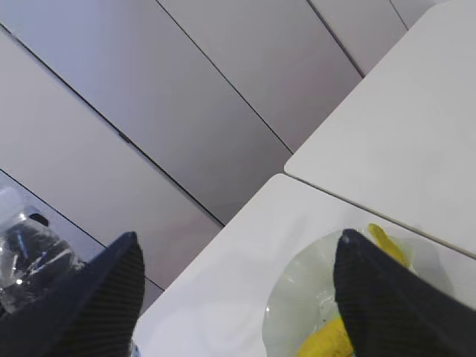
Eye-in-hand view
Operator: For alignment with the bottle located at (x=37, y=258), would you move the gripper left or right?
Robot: Left.
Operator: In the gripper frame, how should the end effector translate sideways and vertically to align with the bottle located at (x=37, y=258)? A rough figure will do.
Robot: Left: 13 centimetres; down: 8 centimetres.
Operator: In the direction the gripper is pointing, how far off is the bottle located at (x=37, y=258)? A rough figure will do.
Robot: 10 centimetres.
